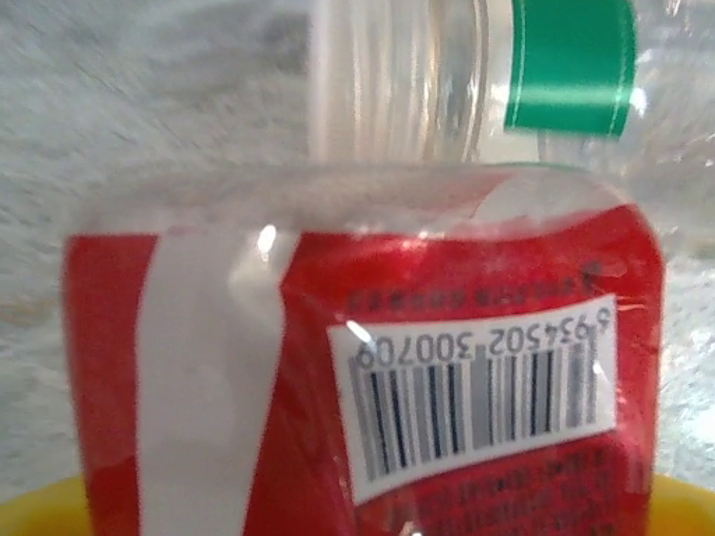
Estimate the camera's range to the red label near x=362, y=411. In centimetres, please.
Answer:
The estimated depth of the red label near x=362, y=411 from the camera is 5 centimeters.
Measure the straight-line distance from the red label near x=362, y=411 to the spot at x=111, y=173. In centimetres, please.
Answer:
From the red label near x=362, y=411 to the spot at x=111, y=173 it is 10 centimeters.
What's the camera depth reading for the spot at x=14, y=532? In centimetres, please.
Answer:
Seen from the camera, the spot at x=14, y=532 lies at a depth of 6 centimeters.
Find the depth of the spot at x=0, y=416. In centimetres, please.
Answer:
From the lens, the spot at x=0, y=416 is about 12 centimeters away.
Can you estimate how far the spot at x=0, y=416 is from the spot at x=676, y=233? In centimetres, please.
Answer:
The distance from the spot at x=676, y=233 to the spot at x=0, y=416 is 16 centimeters.
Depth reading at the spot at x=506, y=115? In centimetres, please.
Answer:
The camera's distance to the spot at x=506, y=115 comes out to 8 centimeters.
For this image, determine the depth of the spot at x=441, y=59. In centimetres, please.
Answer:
Seen from the camera, the spot at x=441, y=59 lies at a depth of 8 centimeters.
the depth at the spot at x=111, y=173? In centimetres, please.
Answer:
Relative to the camera, the spot at x=111, y=173 sits at a depth of 12 centimeters.
